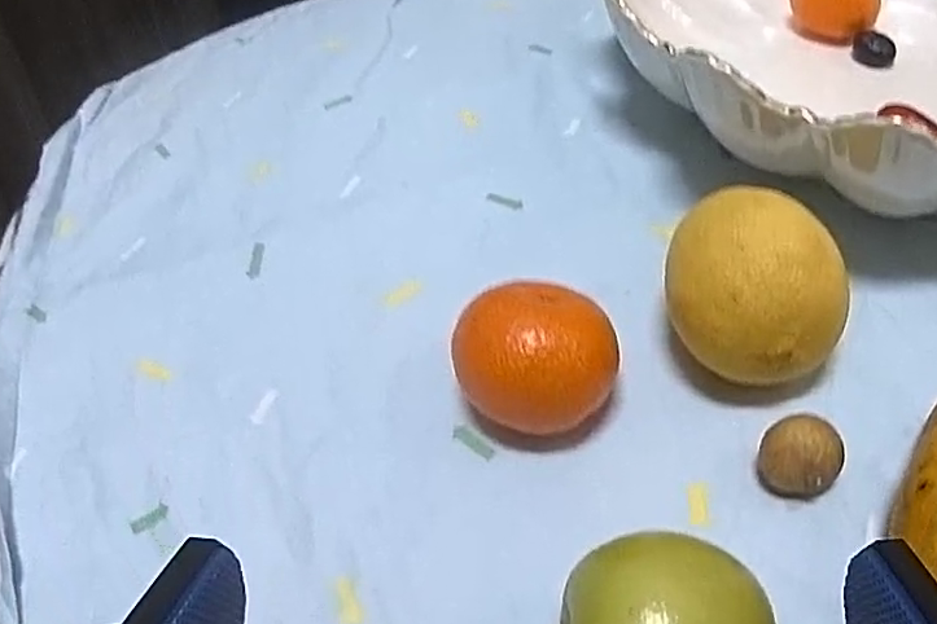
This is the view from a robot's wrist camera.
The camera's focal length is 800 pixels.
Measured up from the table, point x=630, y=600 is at 4.4 centimetres.
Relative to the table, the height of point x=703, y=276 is 3.9 centimetres.
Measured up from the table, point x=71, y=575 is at 0.0 centimetres.
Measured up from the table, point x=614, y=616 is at 4.3 centimetres.
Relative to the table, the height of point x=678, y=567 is 4.3 centimetres.
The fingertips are 6.9 centimetres off the table.
